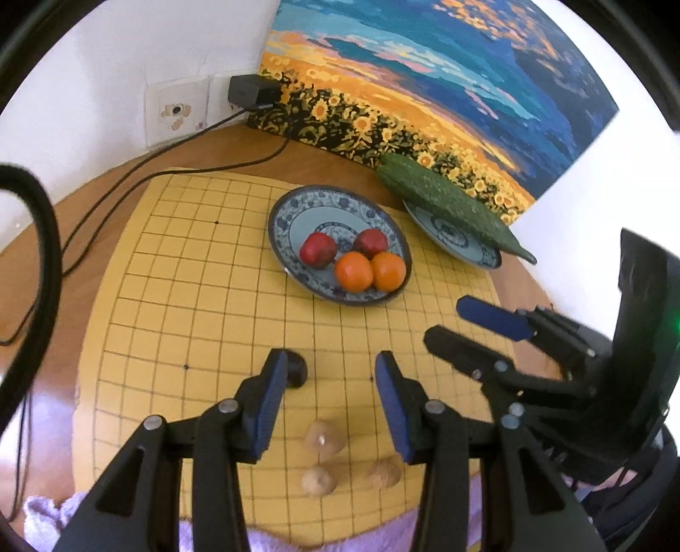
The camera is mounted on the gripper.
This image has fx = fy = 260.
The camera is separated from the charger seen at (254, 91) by 23.9 cm.
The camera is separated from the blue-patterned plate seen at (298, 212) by 25.6 cm.
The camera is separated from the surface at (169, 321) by 16.6 cm.
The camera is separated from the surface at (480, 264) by 28.9 cm.
